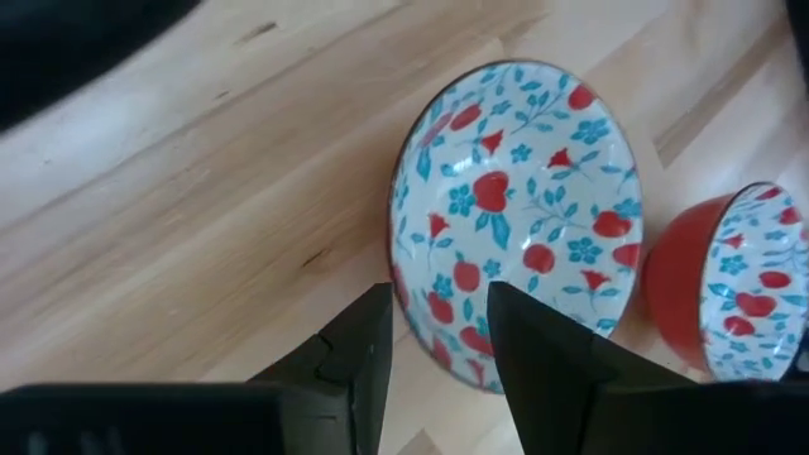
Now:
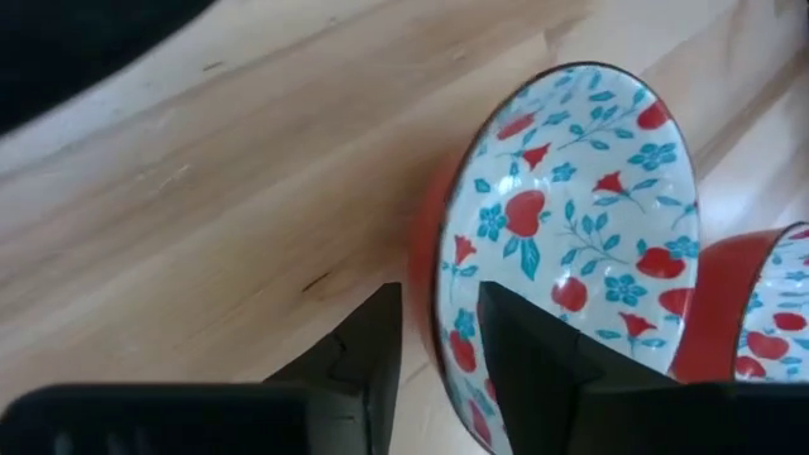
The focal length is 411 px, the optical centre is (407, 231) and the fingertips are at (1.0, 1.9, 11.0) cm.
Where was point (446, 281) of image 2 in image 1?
[423, 251]
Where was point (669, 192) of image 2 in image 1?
[609, 161]
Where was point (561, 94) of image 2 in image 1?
[493, 87]
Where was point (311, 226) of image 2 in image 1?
[306, 213]
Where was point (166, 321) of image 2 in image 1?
[198, 291]
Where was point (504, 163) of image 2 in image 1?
[466, 150]
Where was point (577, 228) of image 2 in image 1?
[540, 201]
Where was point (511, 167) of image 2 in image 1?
[472, 153]
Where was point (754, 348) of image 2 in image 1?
[743, 308]
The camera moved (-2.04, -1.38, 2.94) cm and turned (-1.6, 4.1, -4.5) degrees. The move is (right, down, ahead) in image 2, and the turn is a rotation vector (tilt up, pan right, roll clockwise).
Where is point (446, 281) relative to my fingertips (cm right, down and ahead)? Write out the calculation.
In image 1: (423, 251)
Lens distortion: small
Corrected for the turn = (423, 251) rotated by (1.6, -4.1, 4.5) degrees = (392, 240)
Parallax in x = 392 - 446 = -54 px
Pixels from centre = 392 - 407 = -15 px
Depth = (focal length * move right - pixels from centre * move ahead) / parallax = (411 * (-2.04) - (-15) * 2.94) / (-54) = (-838.44 - (-44.1)) / (-54) = -794.34 / (-54) = 14.7 cm
Right of the camera = (x - centre x) * depth / focal length = (446 - 407) * 14.7 / 411 = 1.4 cm
Down from the camera = (y - centre y) * depth / focal length = (281 - 231) * 14.7 / 411 = 1.8 cm
Offset = (right, down, depth) - fingertips = (1.4, 1.8, 14.7) - (1.0, 1.9, 11.0) = (0.4, -0.1, 3.7) cm
Between the fingers? no
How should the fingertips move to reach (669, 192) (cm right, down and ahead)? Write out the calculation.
In image 1: (609, 161)
Lens distortion: small
Corrected for the turn = (609, 161) rotated by (1.6, -4.1, 4.5) degrees = (580, 166)
Parallax in x = 580 - 669 = -89 px
Pixels from centre = 580 - 407 = 173 px
Depth = (focal length * move right - pixels from centre * move ahead) / parallax = (411 * (-2.04) - 173 * 2.94) / (-89) = (-838.44 - 508.62) / (-89) = -1347.06 / (-89) = 15.1 cm
Right of the camera = (x - centre x) * depth / focal length = (669 - 407) * 15.1 / 411 = 9.6 cm
Down from the camera = (y - centre y) * depth / focal length = (192 - 231) * 15.1 / 411 = -1.4 cm
Offset = (right, down, depth) - fingertips = (9.6, -1.4, 15.1) - (1.0, 1.9, 11.0) = (8.6, -3.3, 4.1) cm
Between the fingers? no
